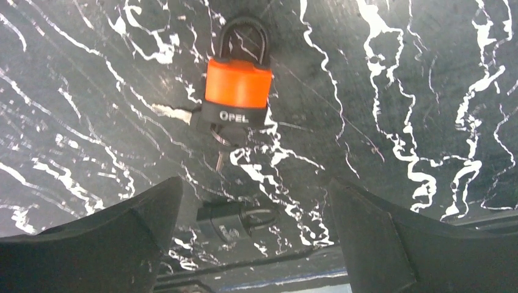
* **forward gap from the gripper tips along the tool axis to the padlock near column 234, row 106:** 5 centimetres
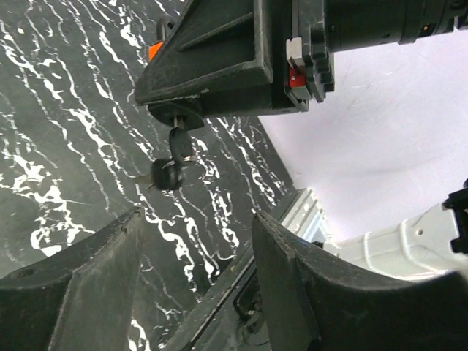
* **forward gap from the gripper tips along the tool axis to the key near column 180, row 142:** 7 centimetres
